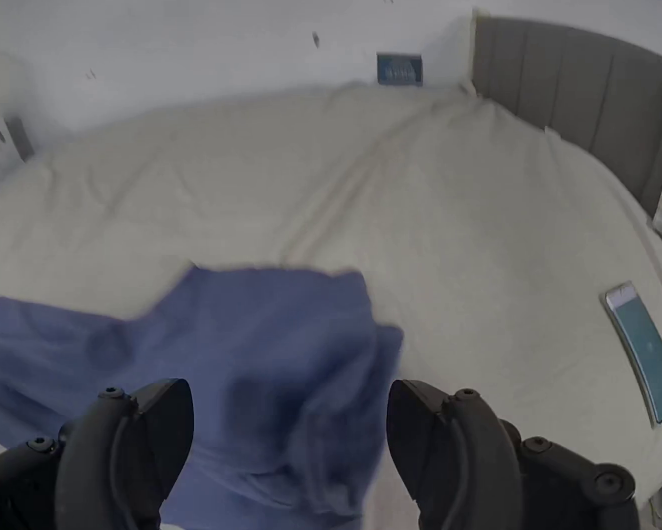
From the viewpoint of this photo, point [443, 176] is 37.2 cm away.
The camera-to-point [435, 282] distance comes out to 25.2 cm.
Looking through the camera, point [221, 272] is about 25.2 cm away.
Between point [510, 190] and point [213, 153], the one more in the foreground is point [510, 190].
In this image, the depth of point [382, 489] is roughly 14.0 cm.
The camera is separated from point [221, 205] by 34.5 cm.
